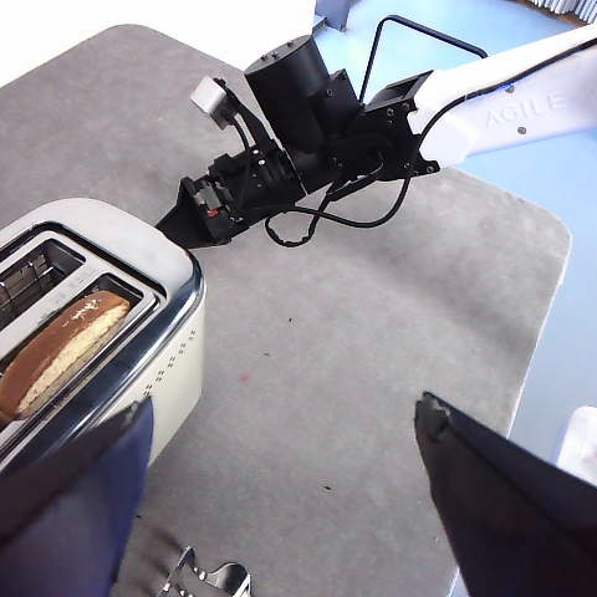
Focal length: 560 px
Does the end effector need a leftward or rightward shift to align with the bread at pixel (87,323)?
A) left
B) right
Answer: A
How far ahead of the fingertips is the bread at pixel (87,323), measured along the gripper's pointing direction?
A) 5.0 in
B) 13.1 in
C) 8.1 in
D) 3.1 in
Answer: C
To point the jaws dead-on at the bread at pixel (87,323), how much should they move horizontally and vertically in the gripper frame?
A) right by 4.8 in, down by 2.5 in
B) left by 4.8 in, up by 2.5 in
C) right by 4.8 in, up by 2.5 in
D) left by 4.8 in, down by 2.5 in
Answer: D
